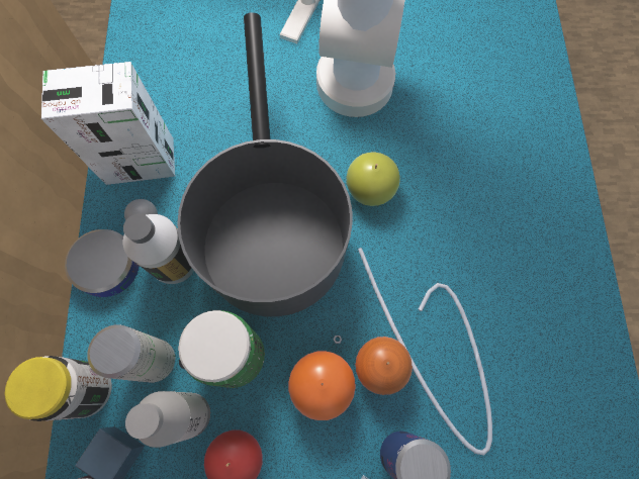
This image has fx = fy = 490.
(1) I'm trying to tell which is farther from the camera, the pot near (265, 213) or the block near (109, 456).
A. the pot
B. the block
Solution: A
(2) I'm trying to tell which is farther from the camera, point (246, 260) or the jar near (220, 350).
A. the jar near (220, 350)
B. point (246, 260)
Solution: B
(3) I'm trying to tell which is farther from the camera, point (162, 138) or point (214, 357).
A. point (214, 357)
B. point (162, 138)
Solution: B
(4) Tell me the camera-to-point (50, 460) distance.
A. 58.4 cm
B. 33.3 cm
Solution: A
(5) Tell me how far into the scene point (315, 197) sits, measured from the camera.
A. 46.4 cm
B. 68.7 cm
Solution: B
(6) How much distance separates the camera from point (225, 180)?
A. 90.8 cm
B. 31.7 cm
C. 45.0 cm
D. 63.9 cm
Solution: D
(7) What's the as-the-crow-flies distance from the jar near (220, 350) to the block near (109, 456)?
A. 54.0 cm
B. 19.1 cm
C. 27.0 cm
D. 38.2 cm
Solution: B
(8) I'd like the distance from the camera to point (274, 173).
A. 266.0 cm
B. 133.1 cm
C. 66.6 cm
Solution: C
